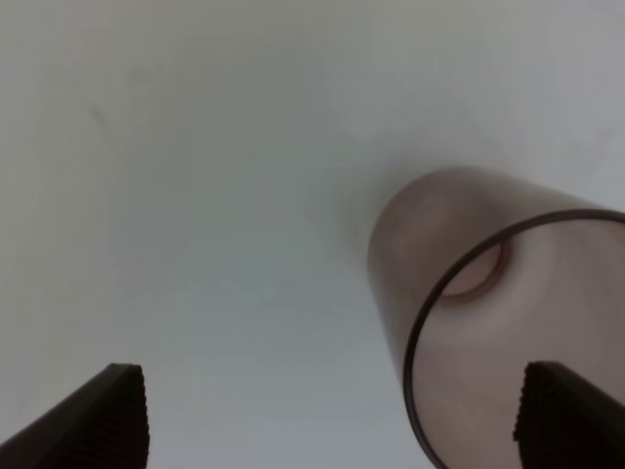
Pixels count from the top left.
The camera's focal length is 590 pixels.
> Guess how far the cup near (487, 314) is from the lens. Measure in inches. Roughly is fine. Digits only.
9
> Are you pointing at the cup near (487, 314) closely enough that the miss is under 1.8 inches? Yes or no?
No.
